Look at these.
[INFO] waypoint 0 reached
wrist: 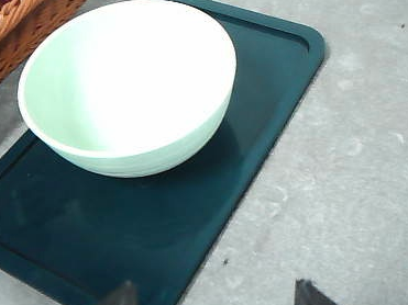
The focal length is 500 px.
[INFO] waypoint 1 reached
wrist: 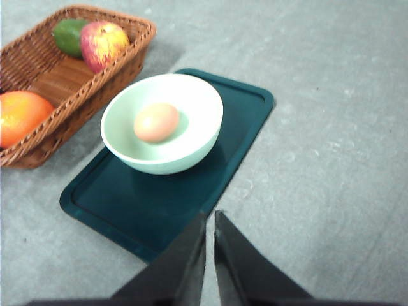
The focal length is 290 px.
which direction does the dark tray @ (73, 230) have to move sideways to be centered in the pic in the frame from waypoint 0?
right

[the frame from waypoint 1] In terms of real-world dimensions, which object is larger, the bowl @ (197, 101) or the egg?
the bowl

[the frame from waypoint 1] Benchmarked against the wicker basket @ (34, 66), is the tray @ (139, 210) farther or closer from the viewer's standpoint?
closer

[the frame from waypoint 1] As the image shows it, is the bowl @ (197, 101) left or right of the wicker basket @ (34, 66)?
right

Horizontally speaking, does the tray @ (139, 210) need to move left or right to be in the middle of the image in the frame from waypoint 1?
right

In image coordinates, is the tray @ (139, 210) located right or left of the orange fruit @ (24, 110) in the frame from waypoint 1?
right

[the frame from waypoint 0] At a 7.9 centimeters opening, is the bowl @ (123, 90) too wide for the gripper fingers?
yes

